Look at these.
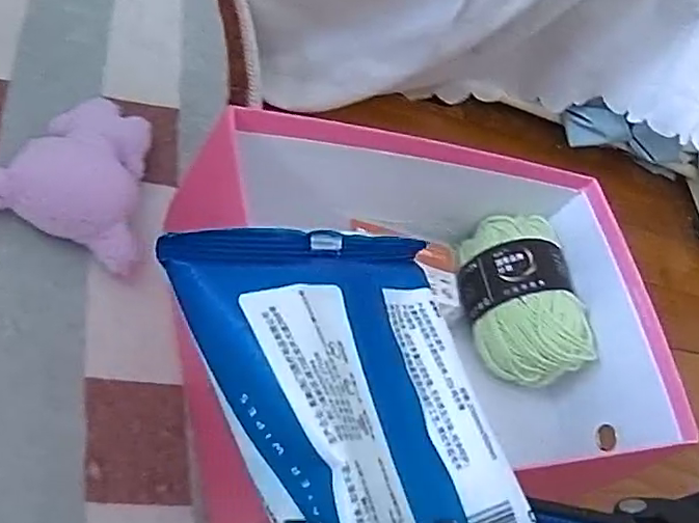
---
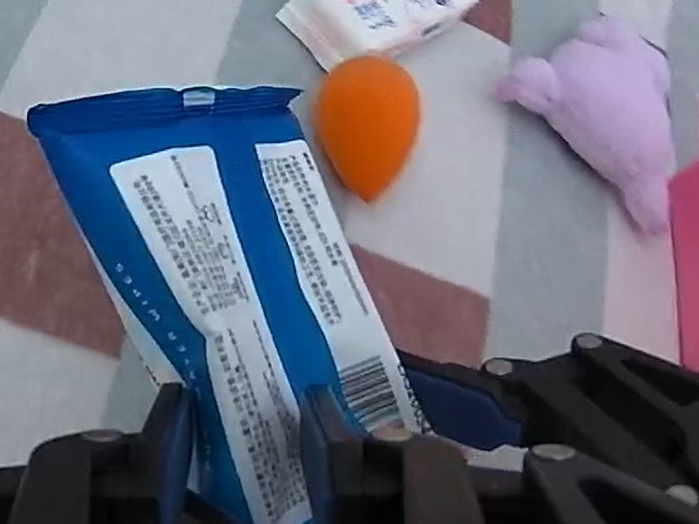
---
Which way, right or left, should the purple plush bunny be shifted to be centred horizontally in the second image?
left
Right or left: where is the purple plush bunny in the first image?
left
